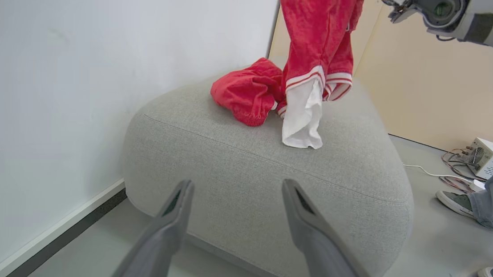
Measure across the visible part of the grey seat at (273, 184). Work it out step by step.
True size ≈ 54.8 cm
Opposite edges: (124, 180), (411, 189)
Size in pixels = sqrt((411 - 124)^2 + (189 - 180)^2) = 287 px
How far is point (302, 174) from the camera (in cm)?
33.9
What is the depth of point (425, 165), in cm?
118.1
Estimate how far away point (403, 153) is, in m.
1.265
